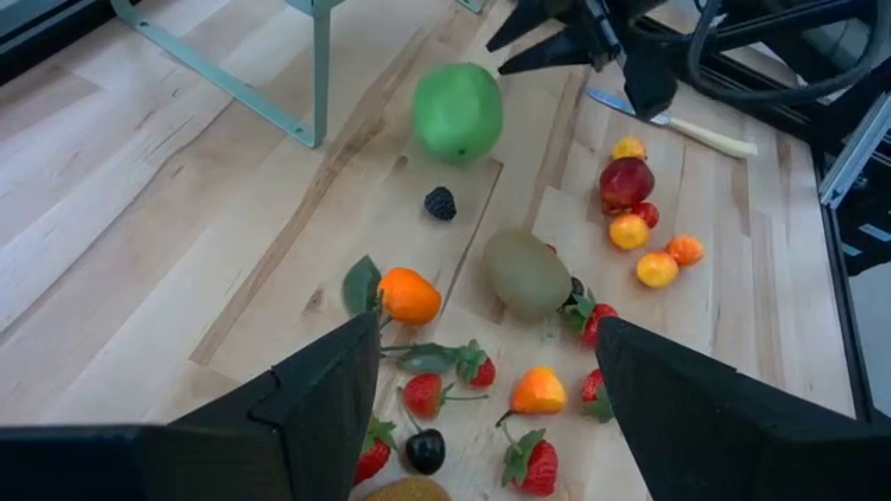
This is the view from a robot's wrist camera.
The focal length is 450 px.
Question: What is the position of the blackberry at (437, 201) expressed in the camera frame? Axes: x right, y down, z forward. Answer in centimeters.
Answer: -0.9, -4.2, 35.7

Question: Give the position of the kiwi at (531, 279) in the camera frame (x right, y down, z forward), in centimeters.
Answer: 5.7, 1.7, 31.7

